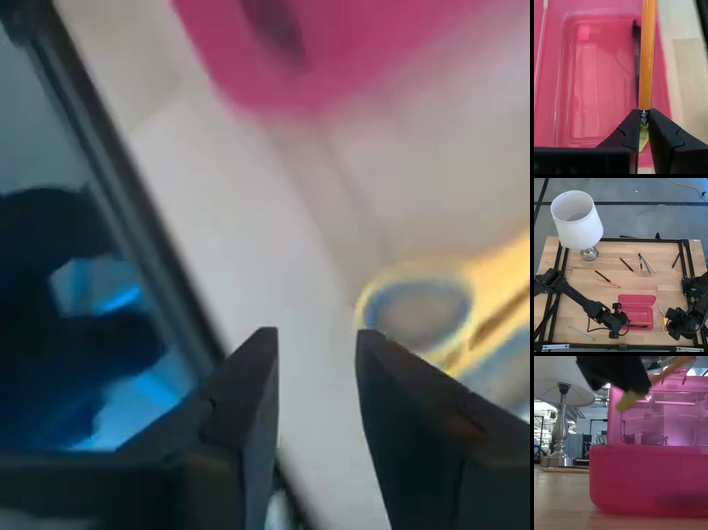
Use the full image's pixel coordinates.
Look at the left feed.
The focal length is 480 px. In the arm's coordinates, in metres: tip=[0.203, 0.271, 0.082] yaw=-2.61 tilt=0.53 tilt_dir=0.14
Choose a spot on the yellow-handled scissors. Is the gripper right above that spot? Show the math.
Yellow-handled scissors: at (478, 319)
Spot straight below the gripper: (409, 284)
Offset right in the image: about 0.026 m
Offset up in the image: about -0.009 m
Image right, in the arm's axes = (cos(yaw), sin(yaw)) = (cos(-2.61), sin(-2.61)) = (-0.862, -0.507)
Image up, in the arm's axes = (-sin(yaw), cos(yaw)) = (0.507, -0.862)
Move = offset right * image right + offset up * image up = 0.026 * (-0.862, -0.507) + (-0.009) * (0.507, -0.862) = (-0.027, -0.005) m
New position = tip + move = (0.203, 0.271) + (-0.027, -0.005) = (0.176, 0.266) m
Length of the move = sqrt((-0.027)^2 + (-0.005)^2) = 0.027 m
Lined up (within 0.02 m)? 0.027 >= 0.02, so no
